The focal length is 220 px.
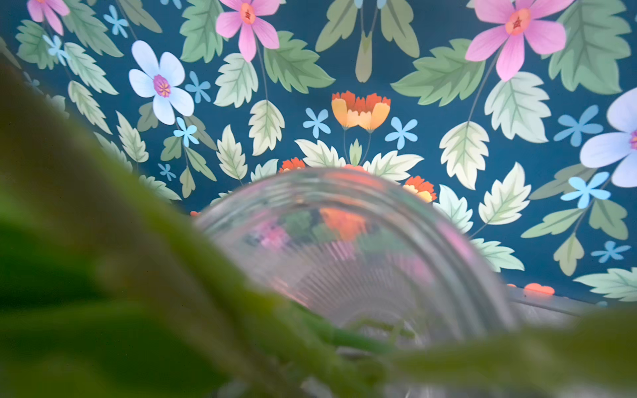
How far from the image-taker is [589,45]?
0.172 meters

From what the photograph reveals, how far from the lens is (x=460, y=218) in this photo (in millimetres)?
264

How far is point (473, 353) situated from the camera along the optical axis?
0.068 metres

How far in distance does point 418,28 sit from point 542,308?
314mm

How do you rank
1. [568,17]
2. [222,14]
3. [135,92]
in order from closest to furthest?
1. [568,17]
2. [222,14]
3. [135,92]

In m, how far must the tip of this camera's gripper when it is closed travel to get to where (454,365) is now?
0.050

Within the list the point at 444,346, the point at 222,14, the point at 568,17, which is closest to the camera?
the point at 444,346

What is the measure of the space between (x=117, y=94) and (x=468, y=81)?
0.417 metres

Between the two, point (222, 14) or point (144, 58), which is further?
point (144, 58)

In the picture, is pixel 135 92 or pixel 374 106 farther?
pixel 135 92

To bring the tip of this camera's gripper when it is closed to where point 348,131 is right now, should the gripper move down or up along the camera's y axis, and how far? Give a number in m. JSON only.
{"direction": "up", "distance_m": 0.116}

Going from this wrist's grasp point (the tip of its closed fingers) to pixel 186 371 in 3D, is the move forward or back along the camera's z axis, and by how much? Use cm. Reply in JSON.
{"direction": "back", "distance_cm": 1.7}

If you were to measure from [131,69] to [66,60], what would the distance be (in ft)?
0.310

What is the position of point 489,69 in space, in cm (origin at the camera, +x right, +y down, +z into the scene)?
(13.9, -10.1, 19.3)

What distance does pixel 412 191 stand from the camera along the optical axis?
0.263 meters

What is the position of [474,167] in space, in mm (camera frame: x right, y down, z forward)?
(154, -26, 235)

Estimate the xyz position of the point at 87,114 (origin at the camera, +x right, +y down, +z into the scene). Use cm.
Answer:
(-34.9, -10.7, 32.1)

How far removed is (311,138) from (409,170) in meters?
0.118

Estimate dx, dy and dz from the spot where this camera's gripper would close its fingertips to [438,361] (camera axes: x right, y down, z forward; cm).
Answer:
(5.4, 2.8, 1.7)

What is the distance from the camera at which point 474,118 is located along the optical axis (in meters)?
0.213

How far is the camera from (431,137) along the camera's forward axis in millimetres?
230

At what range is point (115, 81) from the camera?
28.3cm

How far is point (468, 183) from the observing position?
24.4cm

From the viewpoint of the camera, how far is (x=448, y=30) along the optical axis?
18.7 centimetres

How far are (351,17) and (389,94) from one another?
0.071 meters

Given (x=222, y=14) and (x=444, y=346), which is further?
(x=222, y=14)
